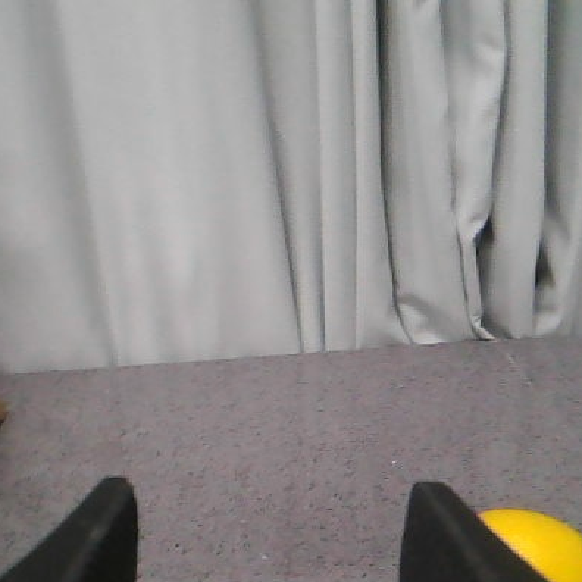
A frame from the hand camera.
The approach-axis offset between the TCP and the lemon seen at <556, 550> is 23.3 cm.
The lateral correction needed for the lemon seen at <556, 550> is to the right.
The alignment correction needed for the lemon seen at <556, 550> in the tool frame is 15.9 cm right and 18.6 cm down.
